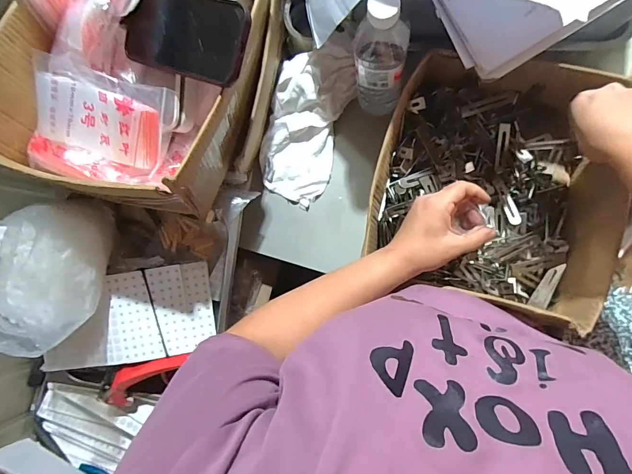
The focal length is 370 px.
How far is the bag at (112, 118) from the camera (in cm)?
43.9
